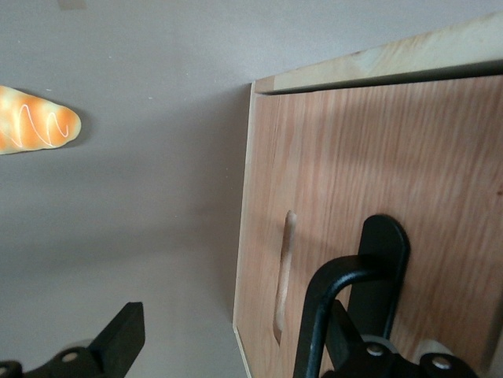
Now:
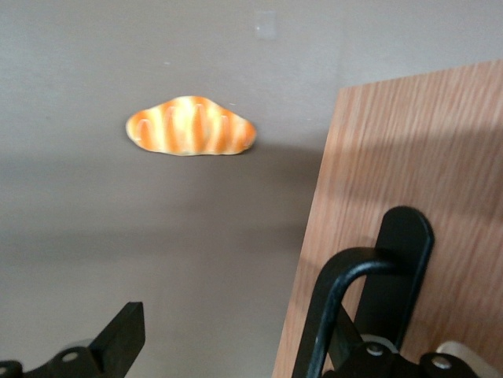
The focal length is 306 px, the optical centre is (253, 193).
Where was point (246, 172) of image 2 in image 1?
[87, 166]
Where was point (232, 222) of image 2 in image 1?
[84, 222]
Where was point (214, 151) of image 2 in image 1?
[25, 147]
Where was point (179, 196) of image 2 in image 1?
[10, 200]
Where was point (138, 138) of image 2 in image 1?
out of view
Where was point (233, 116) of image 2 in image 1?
[41, 104]
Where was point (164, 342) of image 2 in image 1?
[35, 358]
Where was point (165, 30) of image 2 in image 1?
out of view
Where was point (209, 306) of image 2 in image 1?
[80, 314]
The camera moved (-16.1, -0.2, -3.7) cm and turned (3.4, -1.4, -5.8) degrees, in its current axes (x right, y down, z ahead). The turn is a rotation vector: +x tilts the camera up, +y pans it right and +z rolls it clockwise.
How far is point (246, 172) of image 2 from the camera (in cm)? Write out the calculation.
In image 1: (87, 166)
Lens distortion: small
Without the rotation = (87, 166) rotated by (-3.4, 1.4, 5.8) degrees = (100, 168)
Shift in x = 100 - 246 = -146 px
Pixels from centre = 100 - 253 = -153 px
Depth = (focal length × move right - pixels from centre × move ahead) / shift = (306 × (-16.1) - (-153) × (-3.7)) / (-146) = (-4926.6 - 566.1) / (-146) = -5492.7 / (-146) = 37.6 cm
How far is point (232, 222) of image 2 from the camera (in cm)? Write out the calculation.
In image 1: (84, 222)
Lens distortion: small
Without the rotation = (84, 222) rotated by (-3.4, 1.4, 5.8) degrees = (90, 223)
Shift in x = 90 - 232 = -142 px
Pixels from centre = 90 - 253 = -163 px
Depth = (focal length × move right - pixels from centre × move ahead) / shift = (306 × (-16.1) - (-163) × (-3.7)) / (-142) = (-4926.6 - 603.1) / (-142) = -5529.7 / (-142) = 38.9 cm
